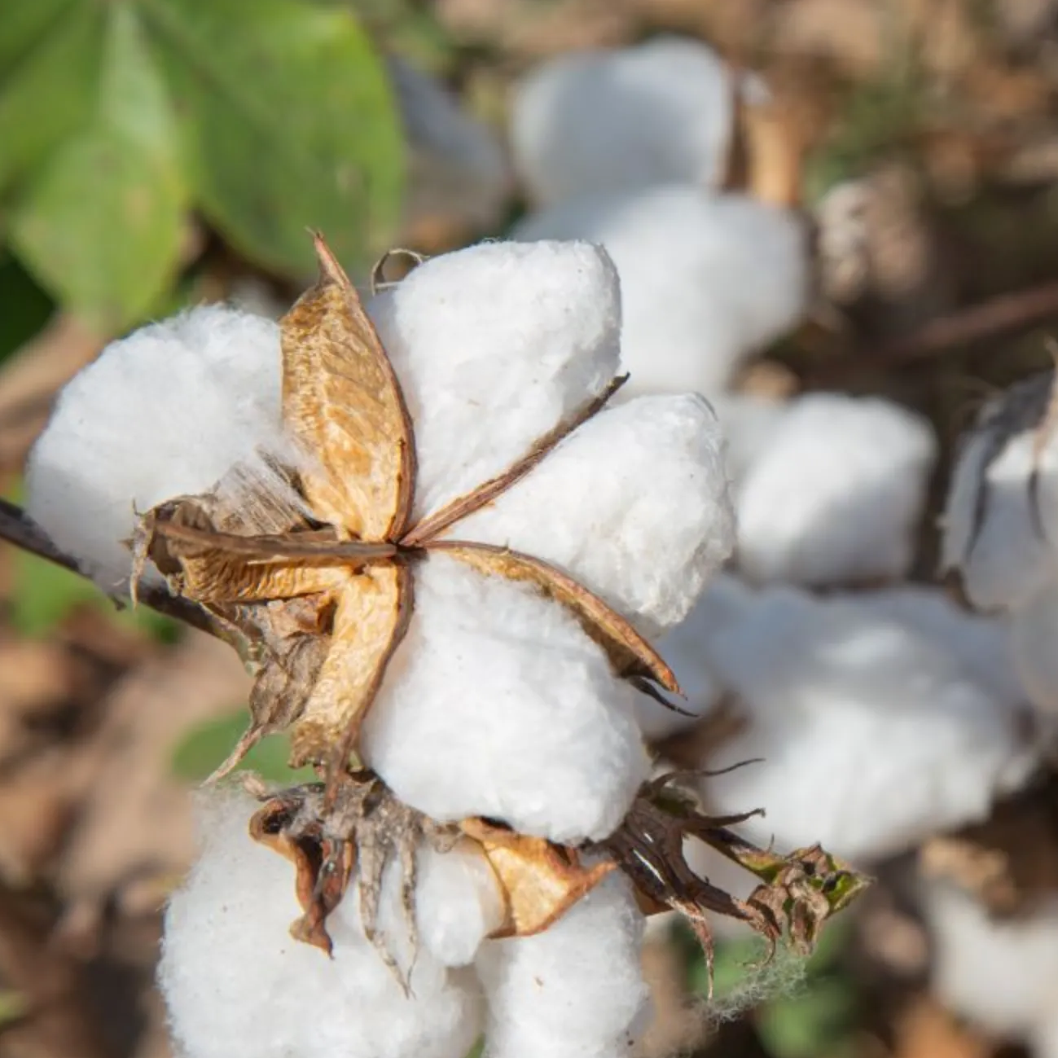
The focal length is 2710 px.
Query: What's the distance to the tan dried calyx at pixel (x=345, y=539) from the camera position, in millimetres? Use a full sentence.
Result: In this image, the depth of the tan dried calyx at pixel (x=345, y=539) is roughly 285 millimetres.
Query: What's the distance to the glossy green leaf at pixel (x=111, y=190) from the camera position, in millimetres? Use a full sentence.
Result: In this image, the depth of the glossy green leaf at pixel (x=111, y=190) is roughly 436 millimetres.
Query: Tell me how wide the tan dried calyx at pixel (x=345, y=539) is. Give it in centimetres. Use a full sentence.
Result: To fit around the tan dried calyx at pixel (x=345, y=539), the fingers should spread 5.6 centimetres.
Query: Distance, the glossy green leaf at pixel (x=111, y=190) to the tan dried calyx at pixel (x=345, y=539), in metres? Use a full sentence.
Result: The direct distance between the glossy green leaf at pixel (x=111, y=190) and the tan dried calyx at pixel (x=345, y=539) works out to 0.174 metres.
